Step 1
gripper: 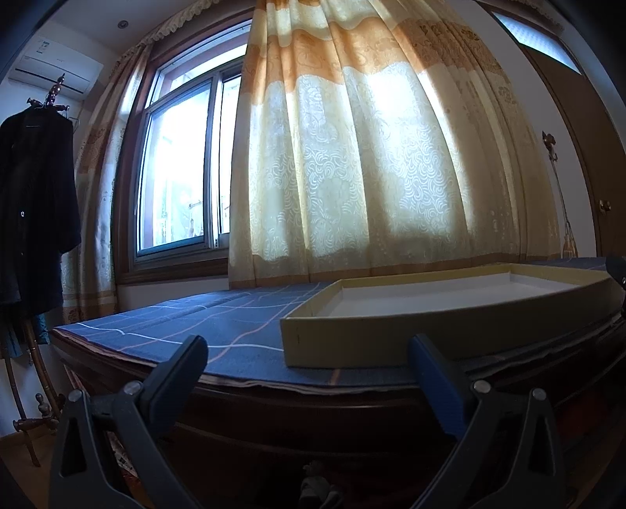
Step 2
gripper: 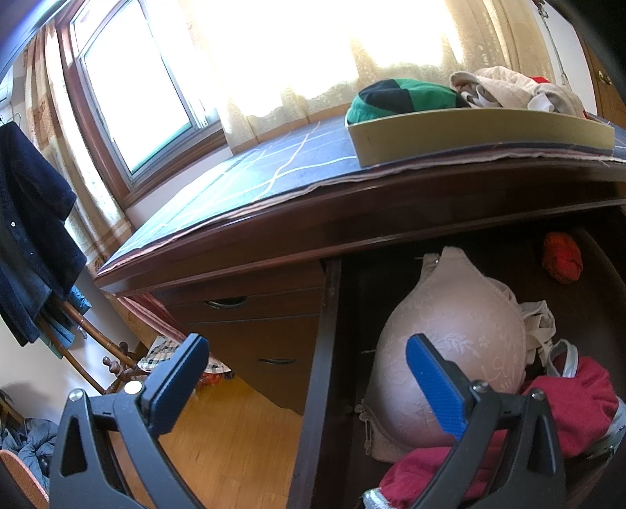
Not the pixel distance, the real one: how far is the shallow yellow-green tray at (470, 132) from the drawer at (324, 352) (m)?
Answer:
roughly 0.177 metres
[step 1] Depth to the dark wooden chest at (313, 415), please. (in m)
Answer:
roughly 0.103 metres
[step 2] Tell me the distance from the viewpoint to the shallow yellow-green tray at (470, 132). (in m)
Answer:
roughly 0.116 metres
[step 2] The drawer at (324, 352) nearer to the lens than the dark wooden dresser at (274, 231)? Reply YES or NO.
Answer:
YES
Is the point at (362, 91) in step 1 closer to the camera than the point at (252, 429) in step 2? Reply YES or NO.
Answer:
YES
